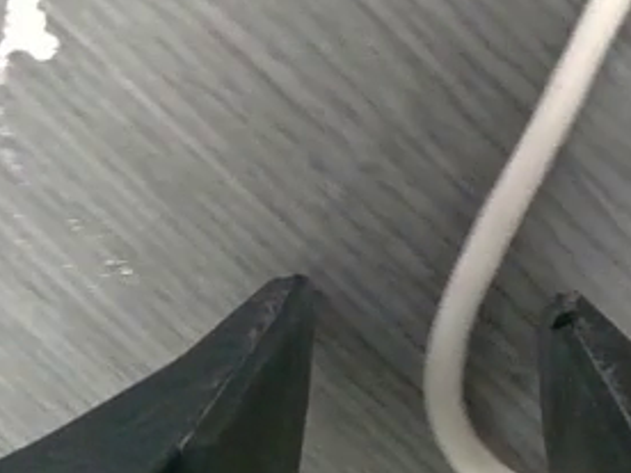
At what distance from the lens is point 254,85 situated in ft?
0.493

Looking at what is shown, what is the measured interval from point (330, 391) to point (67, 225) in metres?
0.048

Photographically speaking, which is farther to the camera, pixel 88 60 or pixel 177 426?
pixel 88 60

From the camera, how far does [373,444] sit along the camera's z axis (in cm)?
15.6

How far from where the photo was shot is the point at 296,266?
6.04 inches

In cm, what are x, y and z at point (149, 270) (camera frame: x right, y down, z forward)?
(-2.5, 0.5, 15.6)

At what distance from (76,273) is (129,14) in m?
0.040

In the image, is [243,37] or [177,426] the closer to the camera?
[177,426]

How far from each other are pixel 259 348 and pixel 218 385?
0.039 feet

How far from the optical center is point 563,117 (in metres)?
0.143

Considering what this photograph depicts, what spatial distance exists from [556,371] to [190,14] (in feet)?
0.246

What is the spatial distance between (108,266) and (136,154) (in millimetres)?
18

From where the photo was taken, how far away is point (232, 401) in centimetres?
10.1

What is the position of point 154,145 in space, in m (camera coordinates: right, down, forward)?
(-0.024, -0.014, 0.153)

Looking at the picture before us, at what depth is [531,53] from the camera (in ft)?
0.473

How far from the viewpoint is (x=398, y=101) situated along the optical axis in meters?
0.148

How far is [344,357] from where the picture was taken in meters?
0.155

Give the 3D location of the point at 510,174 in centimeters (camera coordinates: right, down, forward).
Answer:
(2.9, -0.9, 14.5)

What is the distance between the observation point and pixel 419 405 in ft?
0.507

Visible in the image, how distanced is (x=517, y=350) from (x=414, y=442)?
0.022m
